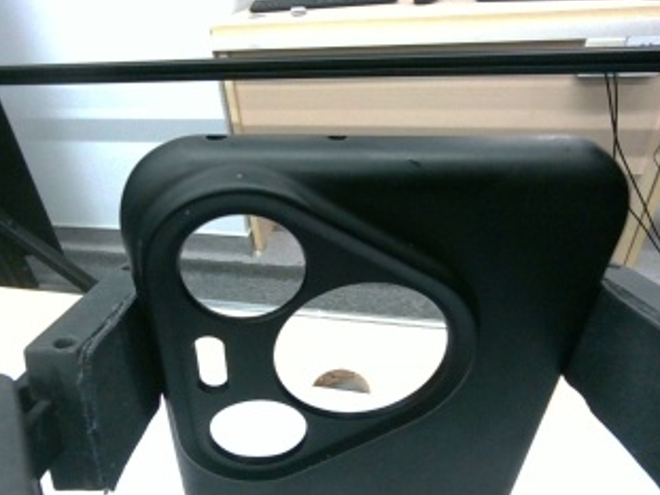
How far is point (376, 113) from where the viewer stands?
1.302 meters

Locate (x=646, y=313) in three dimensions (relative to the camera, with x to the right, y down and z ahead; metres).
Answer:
(0.049, 0.010, 0.072)

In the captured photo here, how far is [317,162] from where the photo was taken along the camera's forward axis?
0.224 feet

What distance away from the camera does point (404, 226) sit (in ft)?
0.235

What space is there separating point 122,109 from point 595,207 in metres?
1.568

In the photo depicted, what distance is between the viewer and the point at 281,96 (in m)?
1.327

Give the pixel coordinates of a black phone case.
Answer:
(374, 311)

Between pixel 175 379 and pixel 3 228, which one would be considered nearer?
pixel 175 379

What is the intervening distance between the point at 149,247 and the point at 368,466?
6.0 cm

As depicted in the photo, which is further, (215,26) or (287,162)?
(215,26)

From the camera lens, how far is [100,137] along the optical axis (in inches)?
58.53

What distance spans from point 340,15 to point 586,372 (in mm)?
1293

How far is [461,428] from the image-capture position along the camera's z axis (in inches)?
3.52

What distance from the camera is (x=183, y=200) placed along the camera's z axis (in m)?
0.067

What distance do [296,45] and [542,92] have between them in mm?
641

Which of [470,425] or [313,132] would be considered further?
[313,132]

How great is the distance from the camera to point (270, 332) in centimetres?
7.8

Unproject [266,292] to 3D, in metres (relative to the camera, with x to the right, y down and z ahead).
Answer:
(-0.205, 0.143, 1.485)
